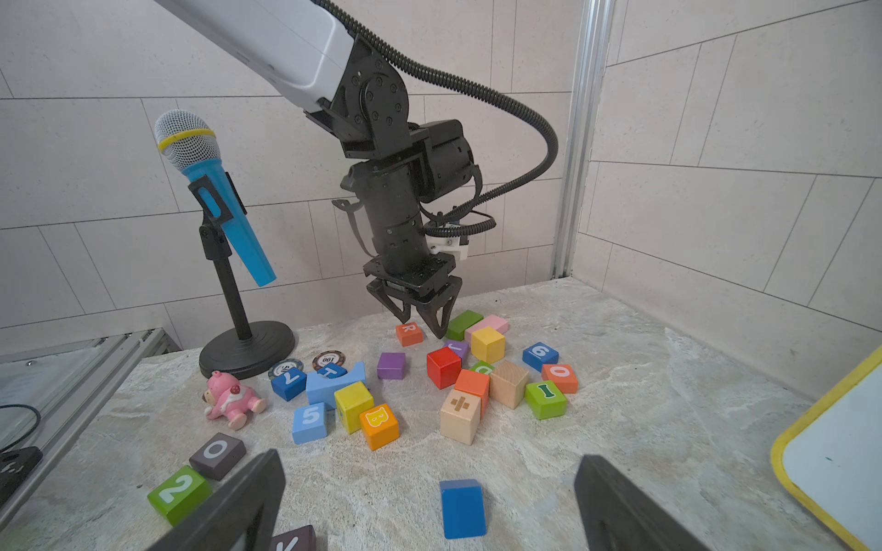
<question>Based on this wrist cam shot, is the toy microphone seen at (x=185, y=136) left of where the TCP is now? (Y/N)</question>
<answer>Y.</answer>
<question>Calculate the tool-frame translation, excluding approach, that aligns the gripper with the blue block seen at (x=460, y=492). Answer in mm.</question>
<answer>Aligning the claw with the blue block seen at (x=460, y=492) in the tool frame takes 24 millimetres to the right and 141 millimetres down.</answer>
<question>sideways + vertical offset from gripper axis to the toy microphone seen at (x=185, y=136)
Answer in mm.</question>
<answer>The gripper should go 246 millimetres to the left and 81 millimetres up.</answer>
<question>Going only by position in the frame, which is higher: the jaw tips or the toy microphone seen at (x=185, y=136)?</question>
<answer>The toy microphone seen at (x=185, y=136) is higher in the frame.</answer>
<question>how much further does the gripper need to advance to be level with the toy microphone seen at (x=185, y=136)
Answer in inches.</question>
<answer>Roughly 11.0 inches ahead of the tips.</answer>
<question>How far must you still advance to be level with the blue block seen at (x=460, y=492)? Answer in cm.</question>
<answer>Roughly 8.3 centimetres ahead of the tips.</answer>
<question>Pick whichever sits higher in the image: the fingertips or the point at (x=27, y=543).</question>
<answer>The fingertips are higher in the image.</answer>
